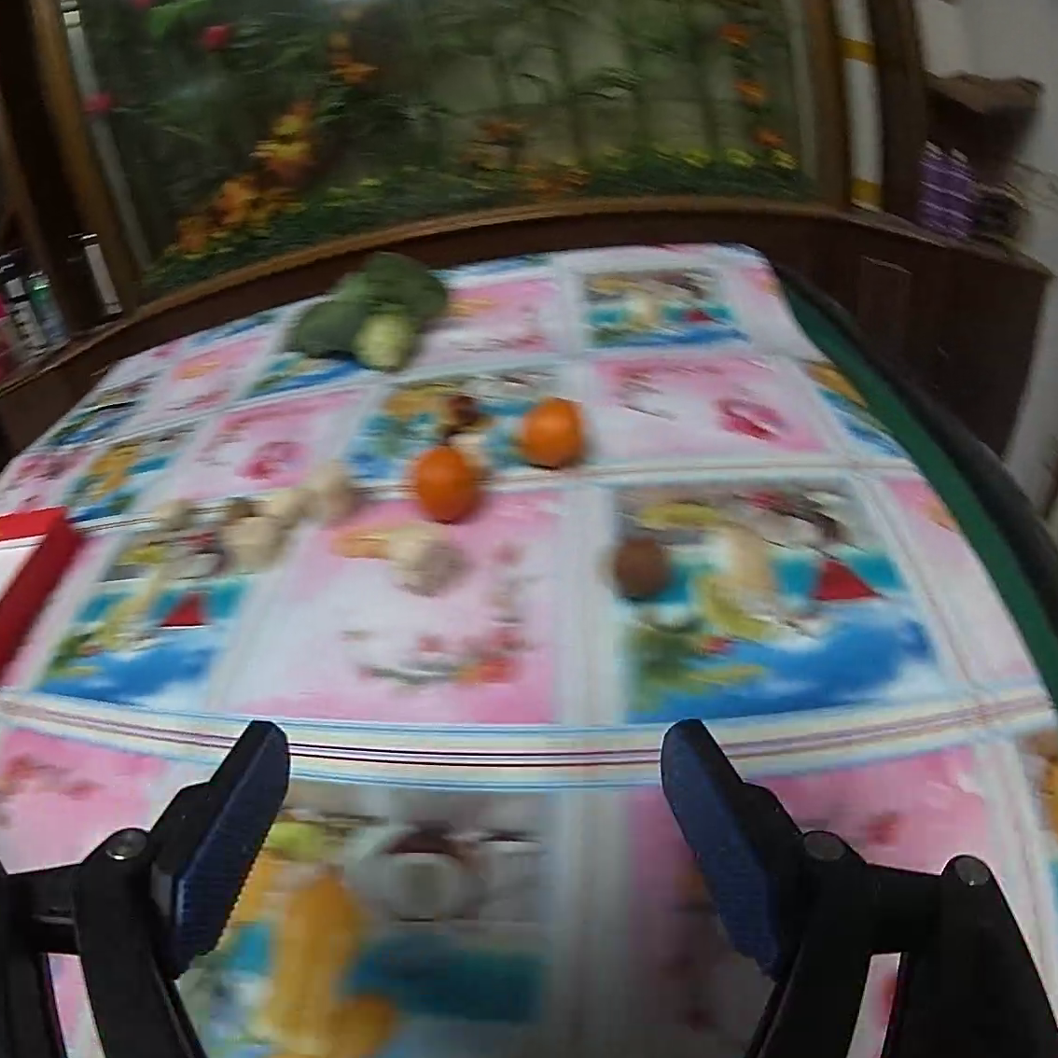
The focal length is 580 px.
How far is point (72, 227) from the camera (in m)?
1.10
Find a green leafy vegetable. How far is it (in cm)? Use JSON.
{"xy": [380, 325], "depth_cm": 39.1}
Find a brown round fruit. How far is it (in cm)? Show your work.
Pixel: (640, 564)
Endpoints: (641, 534), (641, 600)
Span in the image = 600 − 534 = 66 px
Physical span ≈ 2.4 cm
Distance from the camera = focal length × physical span / span in the image = 580 × 2.4 / 66 = 21.1 cm
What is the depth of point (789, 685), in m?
0.17
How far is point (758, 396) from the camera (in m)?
0.30
